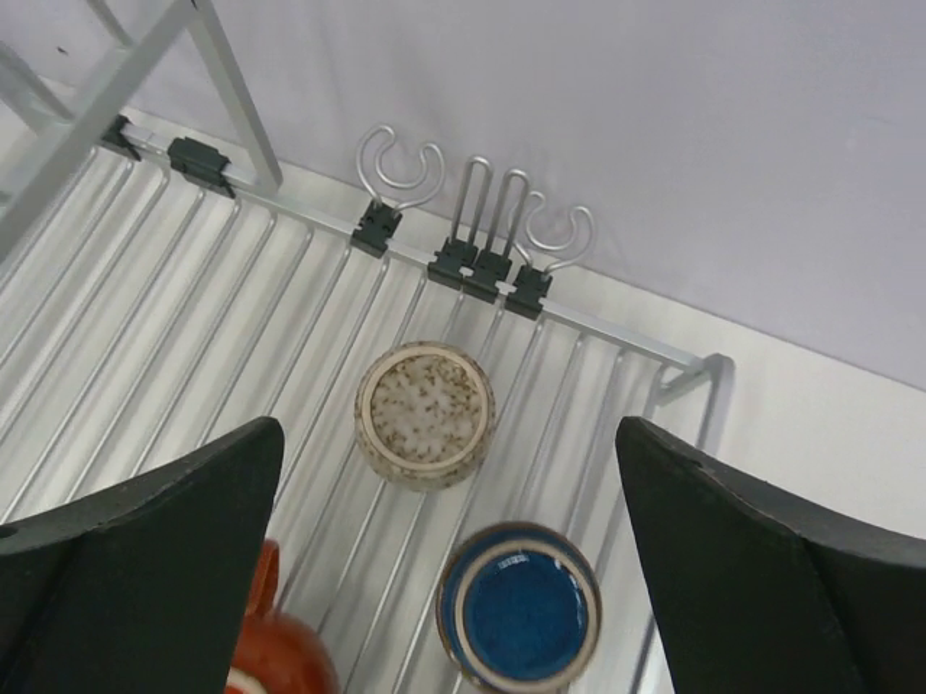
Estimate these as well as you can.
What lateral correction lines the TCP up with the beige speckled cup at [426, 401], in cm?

1.3 cm to the left, approximately.

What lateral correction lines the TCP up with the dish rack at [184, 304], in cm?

16.9 cm to the left, approximately.

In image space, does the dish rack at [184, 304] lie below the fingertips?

No.

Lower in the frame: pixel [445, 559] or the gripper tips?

Pixel [445, 559] is lower in the frame.

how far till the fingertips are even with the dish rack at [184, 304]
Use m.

The dish rack at [184, 304]: 0.169 m.

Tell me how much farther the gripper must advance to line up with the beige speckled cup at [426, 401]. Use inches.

Something like 2.8 in.

